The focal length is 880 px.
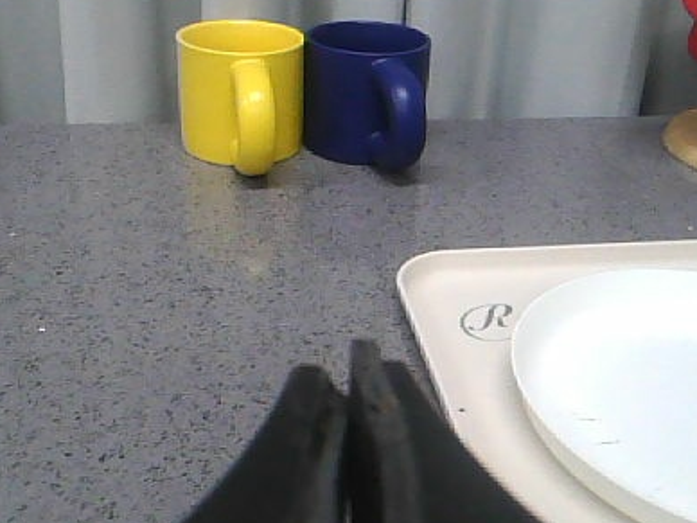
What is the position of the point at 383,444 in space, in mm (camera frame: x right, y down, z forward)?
(4, 20, 96)

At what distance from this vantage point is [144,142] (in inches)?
25.41

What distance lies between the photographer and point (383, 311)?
1.492 ft

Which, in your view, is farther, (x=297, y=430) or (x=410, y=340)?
(x=410, y=340)

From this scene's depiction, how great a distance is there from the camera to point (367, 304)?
1.507 feet

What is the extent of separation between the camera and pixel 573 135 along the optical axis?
27.31 inches

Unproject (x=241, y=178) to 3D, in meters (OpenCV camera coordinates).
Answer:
(-0.072, -0.056, 0.594)

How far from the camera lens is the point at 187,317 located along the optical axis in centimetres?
44.2

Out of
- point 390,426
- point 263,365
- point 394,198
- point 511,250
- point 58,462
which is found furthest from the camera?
point 394,198

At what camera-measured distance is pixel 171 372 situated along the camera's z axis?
0.40 metres

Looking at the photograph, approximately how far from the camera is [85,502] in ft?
1.08

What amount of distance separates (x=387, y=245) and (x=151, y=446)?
0.680ft

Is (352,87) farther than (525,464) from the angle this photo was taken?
Yes

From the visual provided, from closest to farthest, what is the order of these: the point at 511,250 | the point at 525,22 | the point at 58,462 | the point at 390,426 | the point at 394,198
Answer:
1. the point at 390,426
2. the point at 58,462
3. the point at 511,250
4. the point at 394,198
5. the point at 525,22

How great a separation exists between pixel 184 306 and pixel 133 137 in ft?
0.80

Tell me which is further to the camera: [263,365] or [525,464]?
[263,365]

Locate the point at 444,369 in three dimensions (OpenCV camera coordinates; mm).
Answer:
(45, 50, 412)

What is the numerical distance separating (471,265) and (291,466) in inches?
15.96

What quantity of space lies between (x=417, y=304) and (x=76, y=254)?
19.3 cm

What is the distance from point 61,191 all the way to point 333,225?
178 mm

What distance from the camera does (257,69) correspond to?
0.57 m

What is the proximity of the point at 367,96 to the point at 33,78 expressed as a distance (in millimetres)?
271

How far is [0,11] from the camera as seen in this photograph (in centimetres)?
65.0
